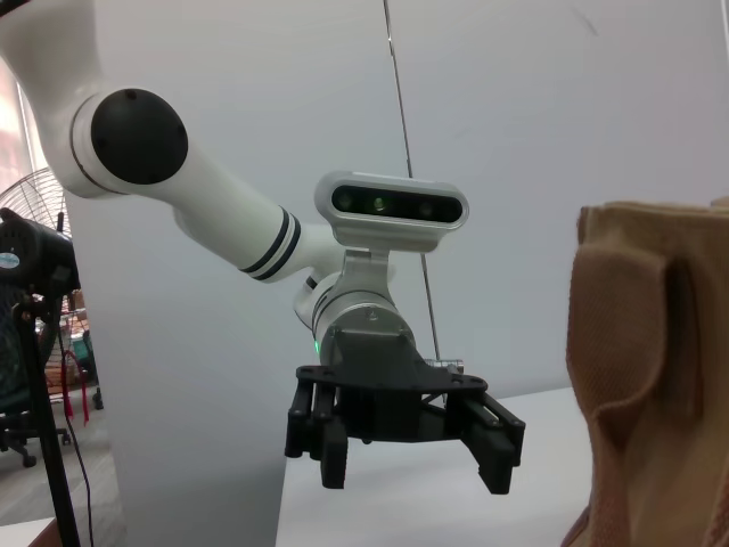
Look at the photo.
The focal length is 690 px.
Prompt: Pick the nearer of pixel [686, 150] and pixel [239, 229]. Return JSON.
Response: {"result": "pixel [239, 229]"}

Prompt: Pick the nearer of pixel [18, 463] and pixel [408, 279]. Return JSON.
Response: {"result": "pixel [408, 279]"}

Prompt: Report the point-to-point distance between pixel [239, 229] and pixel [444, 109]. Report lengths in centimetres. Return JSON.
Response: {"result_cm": 43.5}

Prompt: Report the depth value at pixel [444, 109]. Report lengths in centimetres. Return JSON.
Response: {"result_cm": 84.5}

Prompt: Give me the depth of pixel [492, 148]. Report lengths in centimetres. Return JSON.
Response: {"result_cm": 84.8}

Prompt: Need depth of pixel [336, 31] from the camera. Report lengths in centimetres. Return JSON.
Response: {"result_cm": 83.5}

